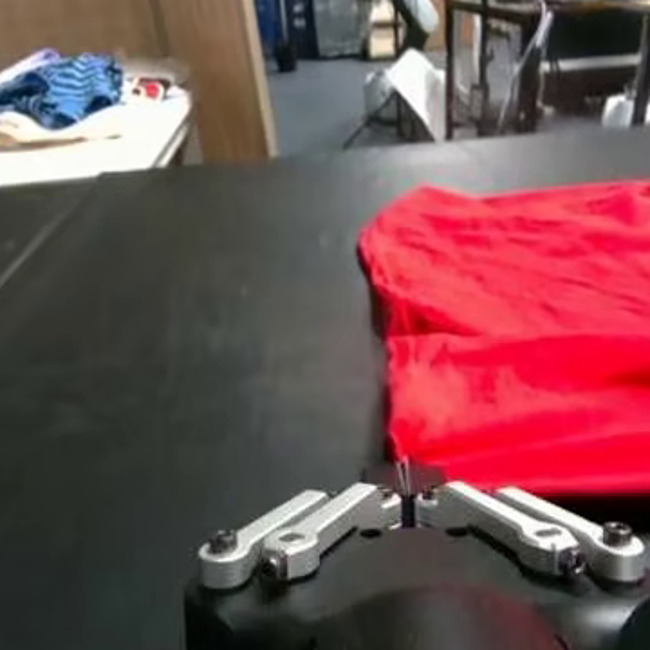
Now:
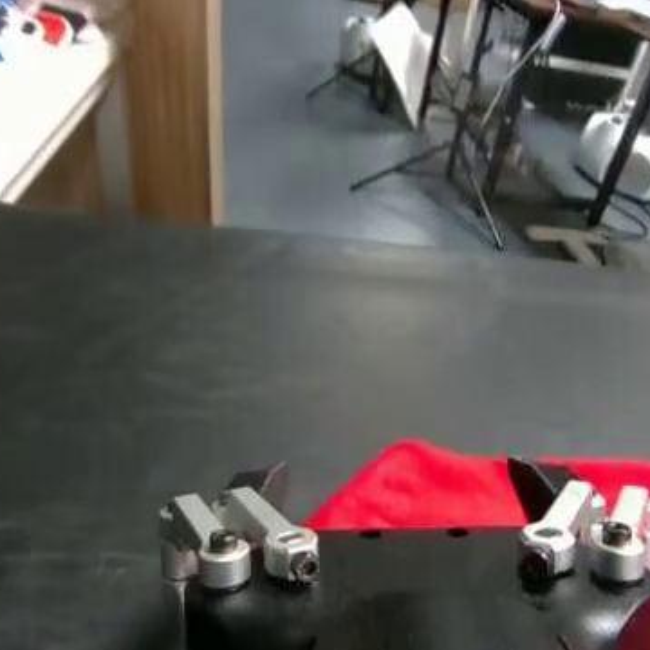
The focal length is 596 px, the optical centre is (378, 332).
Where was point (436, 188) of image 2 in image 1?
hidden
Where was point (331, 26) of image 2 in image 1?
[355, 86]
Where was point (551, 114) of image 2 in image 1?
[572, 112]
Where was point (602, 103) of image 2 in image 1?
[619, 90]
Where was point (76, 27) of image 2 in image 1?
[165, 87]
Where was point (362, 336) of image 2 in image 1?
[384, 183]
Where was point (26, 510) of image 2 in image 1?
[212, 258]
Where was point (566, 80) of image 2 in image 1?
[579, 78]
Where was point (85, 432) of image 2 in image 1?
[233, 234]
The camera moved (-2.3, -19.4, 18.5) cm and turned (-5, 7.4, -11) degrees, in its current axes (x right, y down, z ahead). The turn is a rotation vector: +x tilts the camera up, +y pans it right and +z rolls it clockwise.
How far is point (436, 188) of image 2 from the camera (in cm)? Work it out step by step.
Match in image 1: hidden, so can't triangulate
Depth ≈ 242.9 cm
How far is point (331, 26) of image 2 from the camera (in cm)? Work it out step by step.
Match in image 1: (355, 86)
Lens distortion: small
Without the rotation = (355, 86) rotated by (5, -7.4, 11) degrees = (330, 13)
Parallax in y = 13 - 26 = -13 px
Pixels from centre = 13 - 332 = -319 px
Depth = (focal length × move down - pixels from centre × move ahead) / parallax = (596 × (-19.4) - (-319) × 18.5) / (-13) = (-11562.4 - (-5901.5)) / (-13) = -5660.9 / (-13) = 435.5 cm
